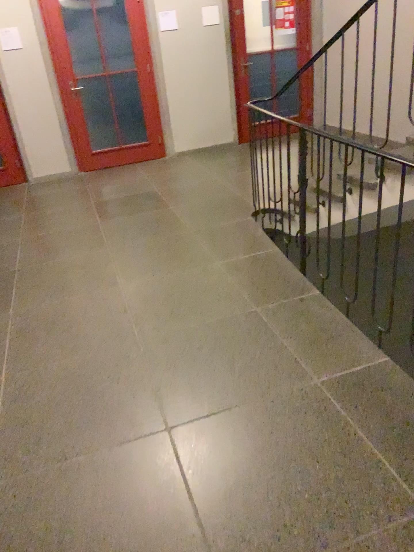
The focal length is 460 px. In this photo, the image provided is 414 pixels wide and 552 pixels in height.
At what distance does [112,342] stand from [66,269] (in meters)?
1.08

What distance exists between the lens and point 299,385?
6.63ft

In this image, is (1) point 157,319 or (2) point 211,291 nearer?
(1) point 157,319

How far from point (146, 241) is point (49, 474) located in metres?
2.17

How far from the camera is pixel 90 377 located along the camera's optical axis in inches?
87.8

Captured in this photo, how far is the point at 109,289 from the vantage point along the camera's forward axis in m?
3.00

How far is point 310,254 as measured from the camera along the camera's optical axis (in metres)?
2.75

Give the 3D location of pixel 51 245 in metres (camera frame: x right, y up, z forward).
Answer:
(-1.28, 0.20, 3.80)

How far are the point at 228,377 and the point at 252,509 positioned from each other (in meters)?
0.67

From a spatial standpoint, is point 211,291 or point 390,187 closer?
point 390,187

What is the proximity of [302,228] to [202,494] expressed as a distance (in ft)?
5.42

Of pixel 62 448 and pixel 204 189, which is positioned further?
pixel 204 189

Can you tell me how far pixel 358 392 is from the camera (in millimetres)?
1947

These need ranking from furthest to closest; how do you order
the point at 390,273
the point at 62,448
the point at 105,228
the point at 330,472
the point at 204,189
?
the point at 204,189 > the point at 105,228 > the point at 390,273 > the point at 62,448 > the point at 330,472

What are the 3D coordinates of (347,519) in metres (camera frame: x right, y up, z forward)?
(0.45, -0.79, 1.46)

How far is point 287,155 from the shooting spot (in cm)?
303

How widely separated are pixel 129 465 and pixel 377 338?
1.27m

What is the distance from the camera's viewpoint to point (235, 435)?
181cm

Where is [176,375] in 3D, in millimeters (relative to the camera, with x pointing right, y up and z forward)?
(-139, -502, 2180)

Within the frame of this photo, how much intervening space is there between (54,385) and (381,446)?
147 centimetres

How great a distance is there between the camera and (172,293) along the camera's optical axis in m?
2.87

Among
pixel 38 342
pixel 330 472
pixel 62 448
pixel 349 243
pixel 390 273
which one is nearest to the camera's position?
pixel 330 472

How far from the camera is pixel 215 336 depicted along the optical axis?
2426 millimetres
